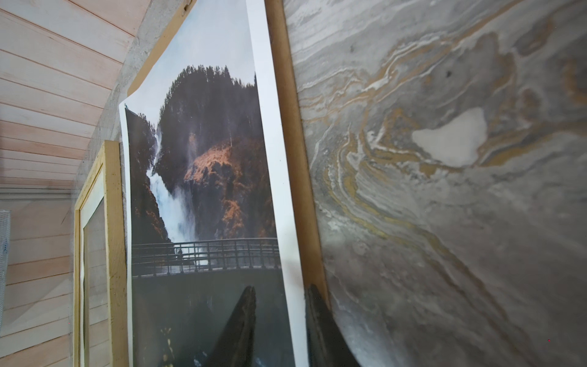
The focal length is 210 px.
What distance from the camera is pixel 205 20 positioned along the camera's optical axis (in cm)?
17.7

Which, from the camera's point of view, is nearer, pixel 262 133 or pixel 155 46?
pixel 262 133

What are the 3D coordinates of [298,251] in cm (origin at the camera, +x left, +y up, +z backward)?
(-1.0, -3.6, -11.0)

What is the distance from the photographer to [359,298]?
0.09m

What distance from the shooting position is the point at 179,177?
0.20m

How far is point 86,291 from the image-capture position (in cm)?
47.6

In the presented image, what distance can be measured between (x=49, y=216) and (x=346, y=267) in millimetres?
1080

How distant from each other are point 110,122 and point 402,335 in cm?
52.3

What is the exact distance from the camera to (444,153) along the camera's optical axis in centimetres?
7.7

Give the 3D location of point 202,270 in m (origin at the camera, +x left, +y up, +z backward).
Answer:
(0.063, -0.069, -0.168)

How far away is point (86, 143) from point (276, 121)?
670 mm

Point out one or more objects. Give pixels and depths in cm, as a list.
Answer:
- brown backing panel [287, 127]: 12.0 cm

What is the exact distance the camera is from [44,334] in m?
0.66

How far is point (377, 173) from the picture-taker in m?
0.09

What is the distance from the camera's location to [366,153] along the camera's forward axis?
3.71 inches

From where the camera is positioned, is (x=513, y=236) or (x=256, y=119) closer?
(x=513, y=236)

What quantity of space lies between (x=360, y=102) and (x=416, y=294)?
0.08 metres

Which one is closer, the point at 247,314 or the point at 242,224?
the point at 247,314
